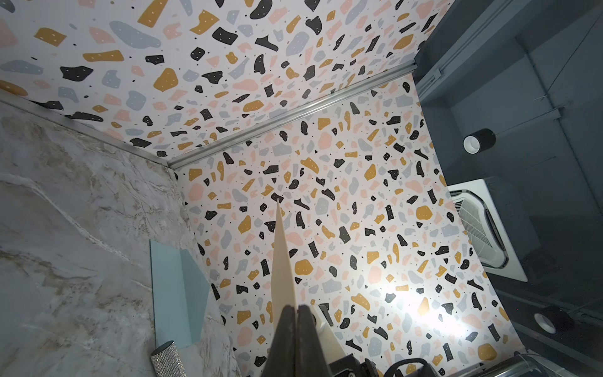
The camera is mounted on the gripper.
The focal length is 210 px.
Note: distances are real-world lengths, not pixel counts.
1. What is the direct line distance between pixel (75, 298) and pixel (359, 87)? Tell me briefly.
~86.3 centimeters
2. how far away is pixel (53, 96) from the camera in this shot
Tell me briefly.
Close to 35.5 centimeters.
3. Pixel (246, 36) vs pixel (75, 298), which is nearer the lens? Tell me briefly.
Pixel (75, 298).
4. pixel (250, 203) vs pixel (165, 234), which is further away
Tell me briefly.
Looks like pixel (250, 203).
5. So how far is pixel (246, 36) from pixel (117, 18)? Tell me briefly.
About 19.0 centimeters apart.
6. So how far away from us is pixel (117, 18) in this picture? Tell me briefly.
Pixel (117, 18) sits about 28.6 centimeters away.
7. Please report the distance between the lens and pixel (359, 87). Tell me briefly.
I'd estimate 75.8 centimeters.
